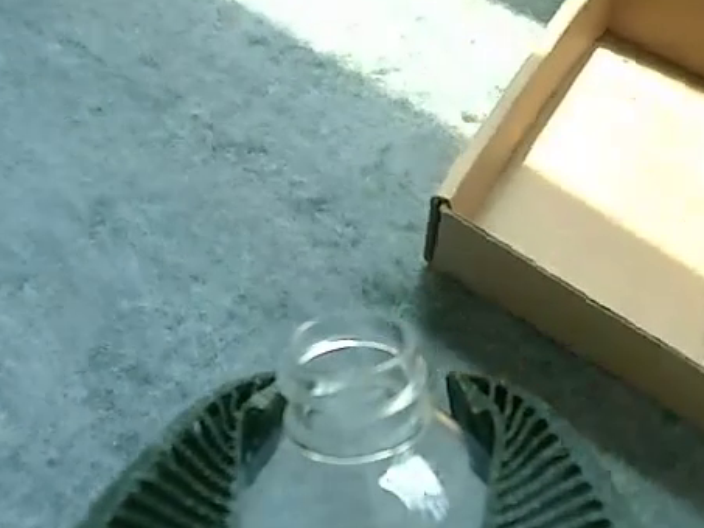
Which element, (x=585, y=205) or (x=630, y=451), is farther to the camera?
(x=585, y=205)

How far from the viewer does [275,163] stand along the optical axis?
10.91 inches

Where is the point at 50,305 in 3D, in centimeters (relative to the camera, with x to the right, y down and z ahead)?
(-10.3, 1.4, 25.0)

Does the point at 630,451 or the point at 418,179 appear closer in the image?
the point at 630,451

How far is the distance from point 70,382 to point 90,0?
0.589ft

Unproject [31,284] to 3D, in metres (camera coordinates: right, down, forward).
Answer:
(-0.111, 0.007, 0.253)

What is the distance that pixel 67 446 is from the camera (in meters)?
0.226

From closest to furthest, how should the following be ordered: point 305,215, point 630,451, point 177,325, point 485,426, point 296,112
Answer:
point 485,426 < point 630,451 < point 177,325 < point 305,215 < point 296,112

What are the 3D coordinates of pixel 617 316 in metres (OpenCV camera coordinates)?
(0.078, 0.015, 0.202)

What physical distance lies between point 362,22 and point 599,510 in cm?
26.9

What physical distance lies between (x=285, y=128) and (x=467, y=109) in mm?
76

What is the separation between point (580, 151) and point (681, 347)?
8.7 cm

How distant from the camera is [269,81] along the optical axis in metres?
0.298

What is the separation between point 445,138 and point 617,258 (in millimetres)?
83

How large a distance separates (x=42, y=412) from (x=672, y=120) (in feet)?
0.851

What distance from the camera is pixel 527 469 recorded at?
95 millimetres

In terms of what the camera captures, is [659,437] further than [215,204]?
No

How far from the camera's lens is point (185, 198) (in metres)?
0.270

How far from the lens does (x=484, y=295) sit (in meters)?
0.245

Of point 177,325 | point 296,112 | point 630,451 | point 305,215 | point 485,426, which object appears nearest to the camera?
point 485,426

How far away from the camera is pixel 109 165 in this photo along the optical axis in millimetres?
278

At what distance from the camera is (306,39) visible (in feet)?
1.014

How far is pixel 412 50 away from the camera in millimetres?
305
